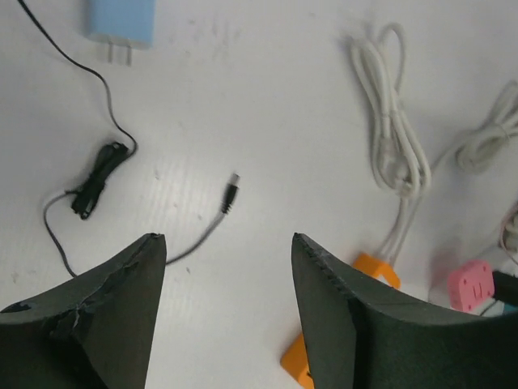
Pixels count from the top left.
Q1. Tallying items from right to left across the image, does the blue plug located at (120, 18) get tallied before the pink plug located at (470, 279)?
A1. no

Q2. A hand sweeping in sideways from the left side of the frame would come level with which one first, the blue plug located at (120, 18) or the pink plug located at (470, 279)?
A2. the blue plug

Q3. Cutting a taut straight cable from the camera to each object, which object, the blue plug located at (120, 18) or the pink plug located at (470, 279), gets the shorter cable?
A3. the blue plug

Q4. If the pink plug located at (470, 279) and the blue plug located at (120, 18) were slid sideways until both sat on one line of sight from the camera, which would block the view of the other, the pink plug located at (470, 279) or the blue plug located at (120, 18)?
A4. the blue plug

